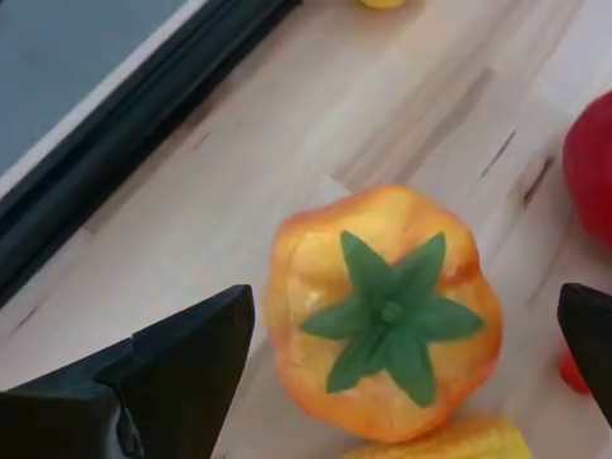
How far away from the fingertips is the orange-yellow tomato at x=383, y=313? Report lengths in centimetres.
0.8 cm

